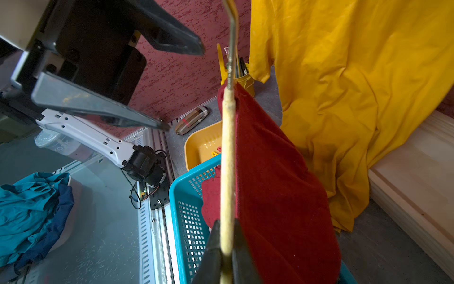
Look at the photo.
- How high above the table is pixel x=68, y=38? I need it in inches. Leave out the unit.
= 16.9
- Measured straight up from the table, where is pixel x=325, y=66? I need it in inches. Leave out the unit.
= 7.4
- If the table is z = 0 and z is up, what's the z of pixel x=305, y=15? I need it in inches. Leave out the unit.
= 11.4
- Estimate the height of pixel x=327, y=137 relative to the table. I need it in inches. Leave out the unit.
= 2.3
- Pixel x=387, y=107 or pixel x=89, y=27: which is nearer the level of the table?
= pixel x=387, y=107
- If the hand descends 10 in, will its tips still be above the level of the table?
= yes
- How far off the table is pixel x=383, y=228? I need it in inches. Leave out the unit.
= 0.0
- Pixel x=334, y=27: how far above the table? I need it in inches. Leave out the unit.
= 10.4
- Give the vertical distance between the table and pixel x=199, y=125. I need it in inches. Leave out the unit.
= 0.0
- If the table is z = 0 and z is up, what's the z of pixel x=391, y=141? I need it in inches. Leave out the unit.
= 3.9
